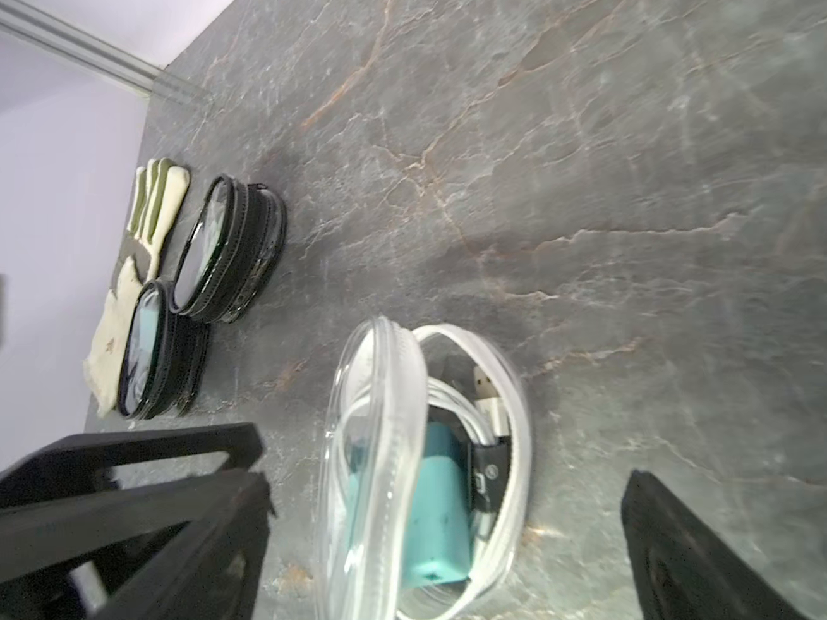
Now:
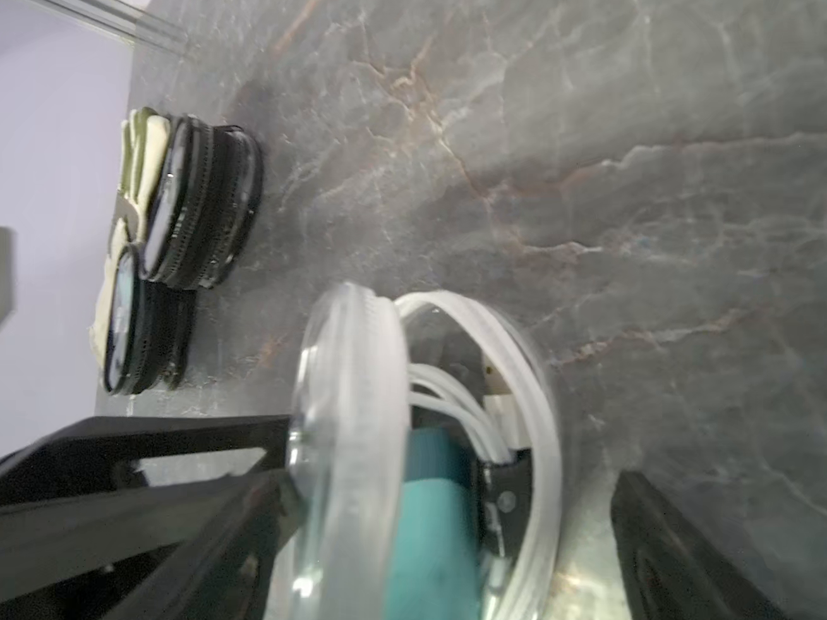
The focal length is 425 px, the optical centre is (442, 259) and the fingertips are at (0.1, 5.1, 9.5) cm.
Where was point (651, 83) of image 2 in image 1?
[589, 189]
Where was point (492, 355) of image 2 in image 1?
[486, 370]
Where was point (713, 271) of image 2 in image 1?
[626, 313]
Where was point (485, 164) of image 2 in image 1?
[478, 233]
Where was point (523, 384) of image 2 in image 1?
[507, 391]
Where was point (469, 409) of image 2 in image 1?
[467, 408]
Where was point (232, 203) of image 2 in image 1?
[260, 250]
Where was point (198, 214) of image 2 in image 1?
[232, 258]
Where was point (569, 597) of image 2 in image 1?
[536, 544]
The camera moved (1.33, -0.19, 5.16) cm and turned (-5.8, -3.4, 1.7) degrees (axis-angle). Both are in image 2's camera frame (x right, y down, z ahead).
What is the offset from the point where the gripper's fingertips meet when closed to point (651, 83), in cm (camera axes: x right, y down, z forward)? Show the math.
In image 1: (589, 189)
Lens distortion: small
With the camera's turn undone = (589, 189) rotated by (5.8, 3.4, -1.7) degrees = (619, 137)
Parallax in y = 137 - 83 = 54 px
Pixels from centre = 137 - 259 = -122 px
Depth = (focal length × move down - pixels from centre × move ahead) / parallax = (425 × (-0.19) - (-122) × 5.16) / 54 = (-80.75 - (-629.52)) / 54 = 548.77 / 54 = 10.2 cm
Right of the camera ≈ 5.0 cm
Down from the camera ≈ -3.9 cm
From the fingertips = (right, down, depth) - fingertips = (5.0, -3.9, 10.2) - (0.1, 5.1, 9.5) = (4.9, -9.0, 0.7) cm
Between the fingers? no
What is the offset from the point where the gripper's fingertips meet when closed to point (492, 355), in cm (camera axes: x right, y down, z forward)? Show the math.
In image 1: (486, 370)
Lens distortion: small, but non-square pixels can throw off triangulation
Estimated depth ≈ 12.1 cm
Right of the camera = (x - centre x) × depth / focal length = (492 - 442) × 12.1 / 425 = 1.4 cm
Down from the camera = (y - centre y) × depth / focal length = (355 - 259) × 12.1 / 425 = 2.7 cm
From the fingertips = (right, down, depth) - fingertips = (1.4, 2.7, 12.1) - (0.1, 5.1, 9.5) = (1.3, -2.4, 2.6) cm
Between the fingers? no
